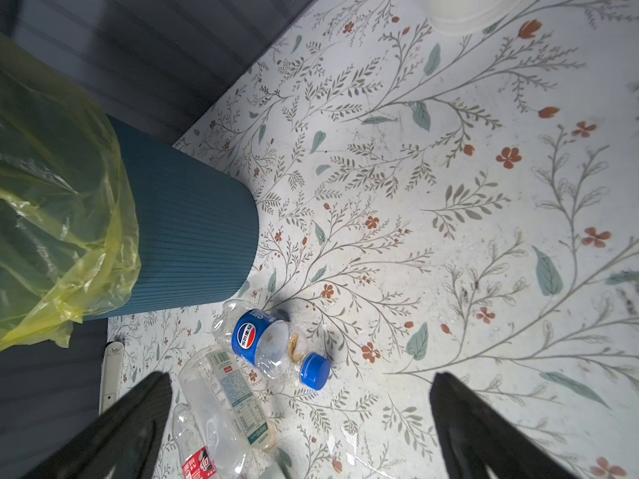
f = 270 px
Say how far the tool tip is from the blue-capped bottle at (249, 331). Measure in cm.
22.6

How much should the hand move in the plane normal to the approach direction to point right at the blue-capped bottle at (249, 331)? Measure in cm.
5.6 to the left; 14.3 down

